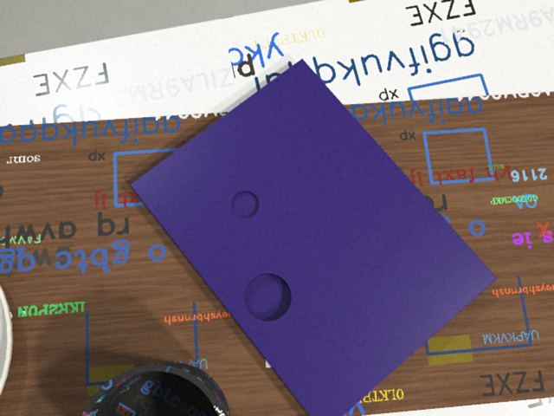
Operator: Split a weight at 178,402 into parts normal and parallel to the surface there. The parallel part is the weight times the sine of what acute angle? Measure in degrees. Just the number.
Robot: 0
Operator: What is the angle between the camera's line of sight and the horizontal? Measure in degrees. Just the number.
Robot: 77
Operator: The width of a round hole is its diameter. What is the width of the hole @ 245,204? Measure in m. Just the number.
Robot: 0.02
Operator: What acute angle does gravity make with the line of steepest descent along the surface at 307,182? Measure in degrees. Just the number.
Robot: 90
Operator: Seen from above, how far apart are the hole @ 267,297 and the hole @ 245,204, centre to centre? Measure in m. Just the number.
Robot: 0.06
